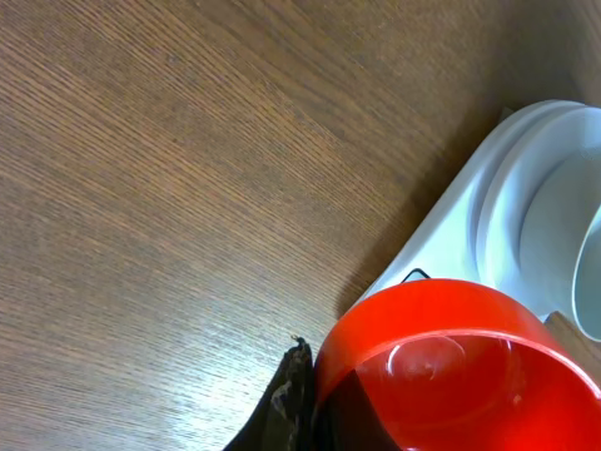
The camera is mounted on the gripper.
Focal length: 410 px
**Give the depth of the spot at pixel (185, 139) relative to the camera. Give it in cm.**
19 cm.

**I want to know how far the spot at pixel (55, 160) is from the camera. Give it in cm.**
18 cm.

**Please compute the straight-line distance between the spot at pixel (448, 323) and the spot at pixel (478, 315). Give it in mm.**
7 mm.

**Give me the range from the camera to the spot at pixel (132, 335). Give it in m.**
0.21 m.

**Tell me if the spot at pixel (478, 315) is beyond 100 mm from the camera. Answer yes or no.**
No.

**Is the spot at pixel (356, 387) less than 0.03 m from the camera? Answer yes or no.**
No.

